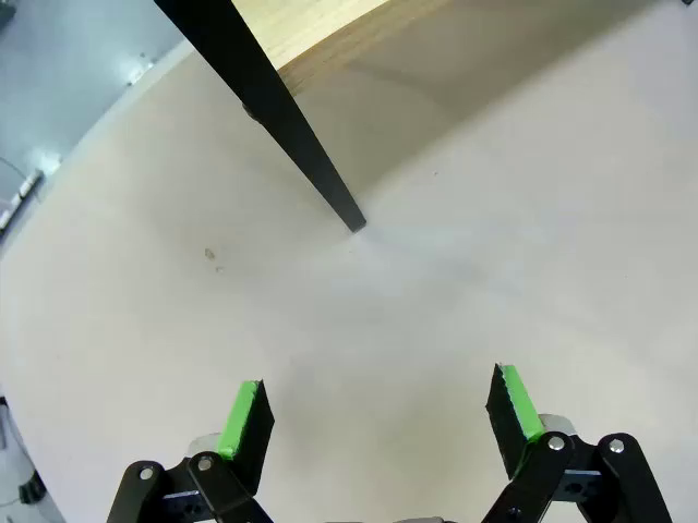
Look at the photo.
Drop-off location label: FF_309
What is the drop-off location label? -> The drop-off location label is FF_309.
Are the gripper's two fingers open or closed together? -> The two fingers are open, with a wide gap between them.
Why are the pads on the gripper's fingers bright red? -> The pads aren't red; they are bright green.
At what distance from the camera does the spot at (611, 259) appear? (Unit: mm) -> 218 mm
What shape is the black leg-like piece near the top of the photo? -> It is long and straight, tapering to a narrow end.
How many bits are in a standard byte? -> Eight bits
